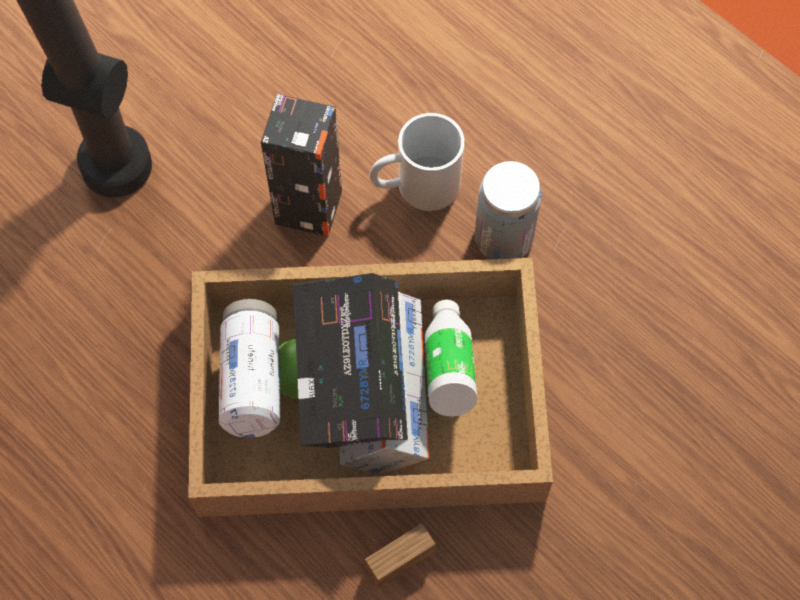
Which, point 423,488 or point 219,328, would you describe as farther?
point 219,328

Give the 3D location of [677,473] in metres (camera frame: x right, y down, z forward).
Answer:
(0.306, 0.191, 1.566)

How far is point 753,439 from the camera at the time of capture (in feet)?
5.191

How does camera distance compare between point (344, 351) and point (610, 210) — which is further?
point (610, 210)

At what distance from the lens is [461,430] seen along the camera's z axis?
5.194 feet

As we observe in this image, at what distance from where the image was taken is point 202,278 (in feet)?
5.183

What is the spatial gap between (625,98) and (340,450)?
0.586 metres

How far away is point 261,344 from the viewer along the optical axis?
59.56 inches

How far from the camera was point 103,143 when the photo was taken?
1621 millimetres

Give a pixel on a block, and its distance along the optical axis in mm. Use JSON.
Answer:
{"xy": [400, 555], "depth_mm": 1491}

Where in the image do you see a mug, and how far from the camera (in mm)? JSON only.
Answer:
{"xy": [428, 150], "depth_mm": 1711}

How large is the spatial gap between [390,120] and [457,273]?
263mm

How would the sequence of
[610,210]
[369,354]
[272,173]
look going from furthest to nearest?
[610,210]
[272,173]
[369,354]

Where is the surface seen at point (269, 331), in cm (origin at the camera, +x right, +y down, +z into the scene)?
(-14.0, 3.4, 152.9)

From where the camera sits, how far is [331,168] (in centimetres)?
159.6

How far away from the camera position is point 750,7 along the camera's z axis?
255.6 cm

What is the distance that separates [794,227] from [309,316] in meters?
0.606

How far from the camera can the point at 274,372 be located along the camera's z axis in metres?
1.508

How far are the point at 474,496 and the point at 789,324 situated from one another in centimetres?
42.8
